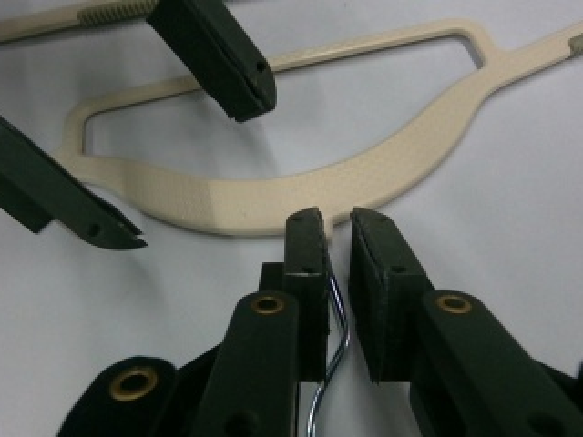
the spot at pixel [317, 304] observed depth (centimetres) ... 7.1
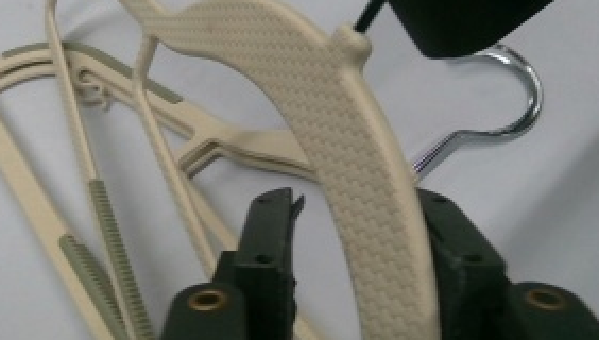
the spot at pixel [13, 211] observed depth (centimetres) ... 21.4
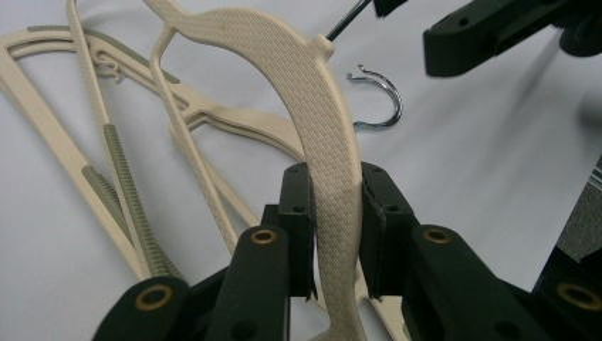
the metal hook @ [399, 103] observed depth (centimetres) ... 23.6
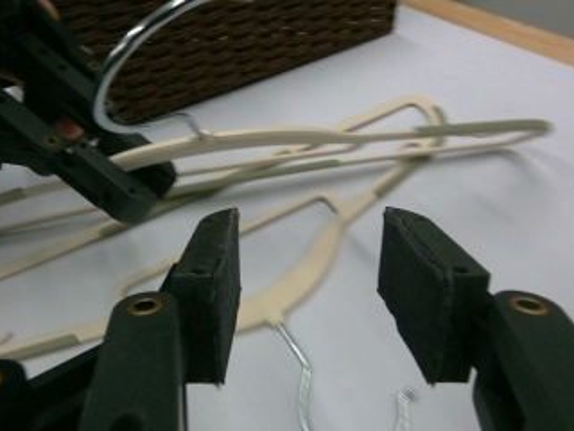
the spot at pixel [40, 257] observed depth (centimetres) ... 25.3
